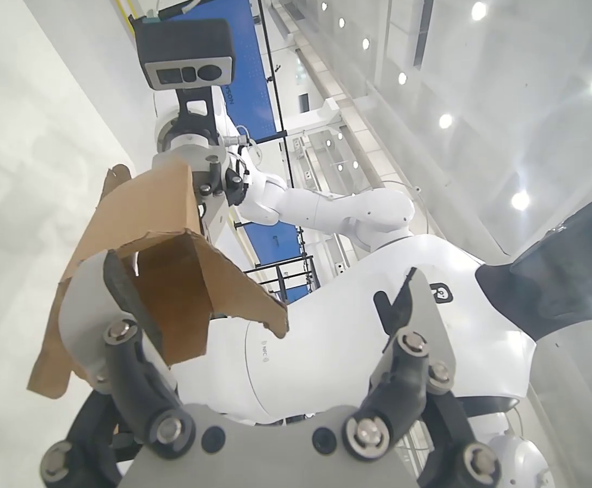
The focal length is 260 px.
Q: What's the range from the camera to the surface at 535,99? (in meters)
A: 3.2 meters
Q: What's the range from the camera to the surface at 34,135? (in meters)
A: 0.3 meters
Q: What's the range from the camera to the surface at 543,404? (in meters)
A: 3.7 meters
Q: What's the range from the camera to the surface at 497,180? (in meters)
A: 3.9 meters
